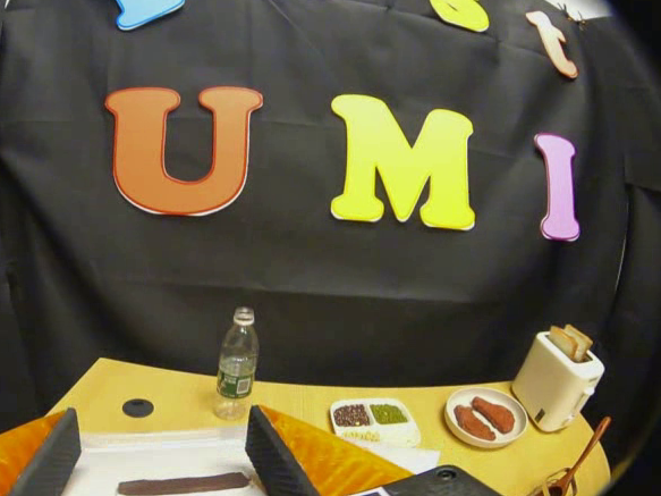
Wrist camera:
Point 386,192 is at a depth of 76.1 cm.
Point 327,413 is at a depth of 58.8 cm.
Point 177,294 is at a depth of 67.9 cm.
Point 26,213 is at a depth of 56.6 cm.
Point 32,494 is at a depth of 5.3 cm.
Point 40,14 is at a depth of 46.3 cm.
